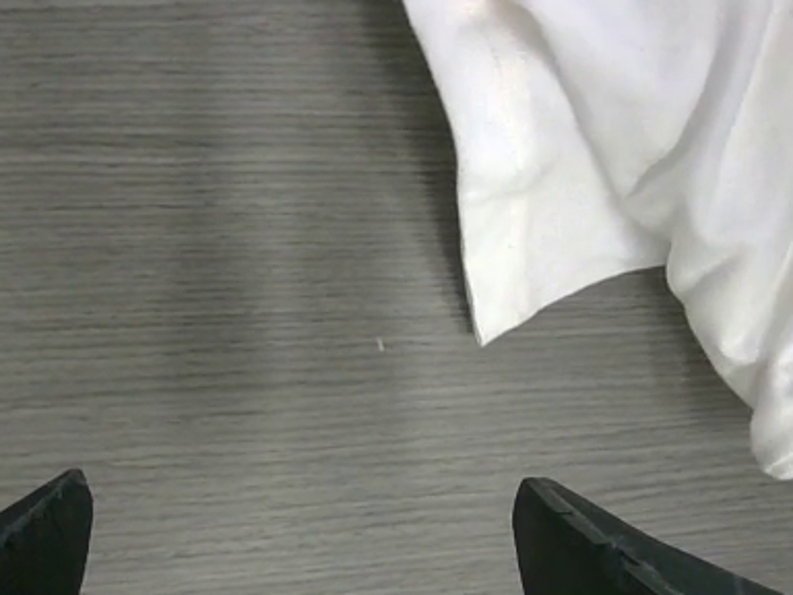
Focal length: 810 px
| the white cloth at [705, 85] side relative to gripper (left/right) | right |
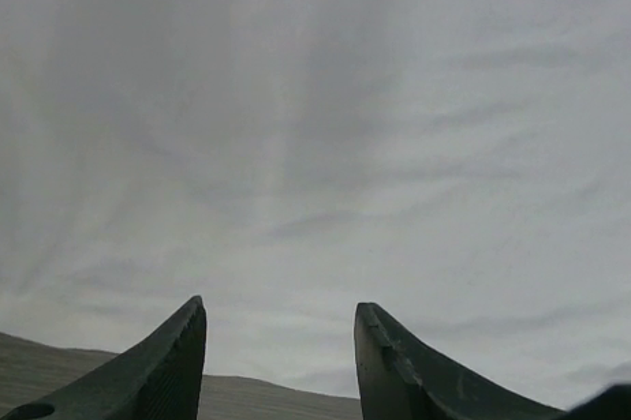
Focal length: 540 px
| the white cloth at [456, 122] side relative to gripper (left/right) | right |
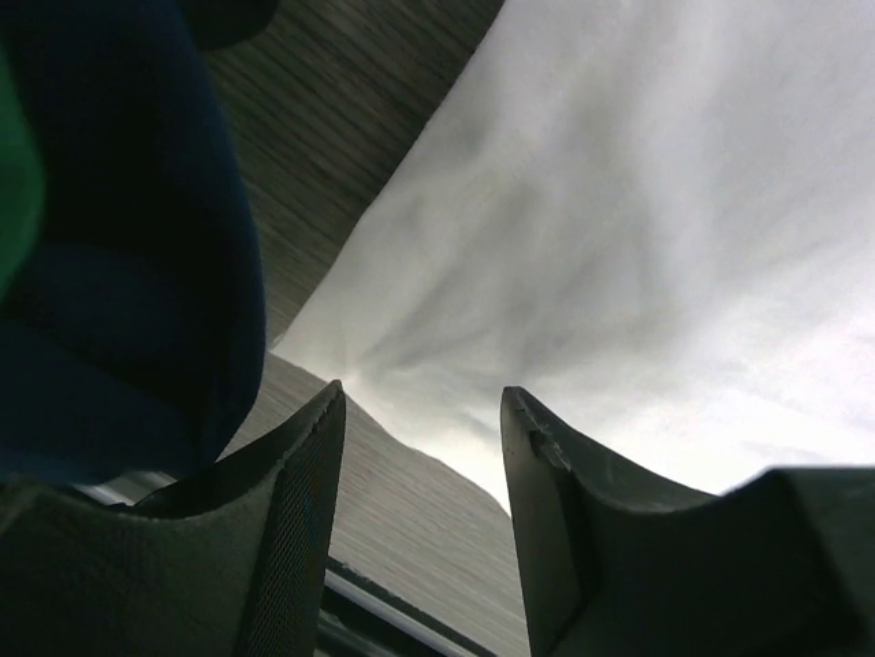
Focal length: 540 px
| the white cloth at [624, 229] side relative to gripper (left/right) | right |
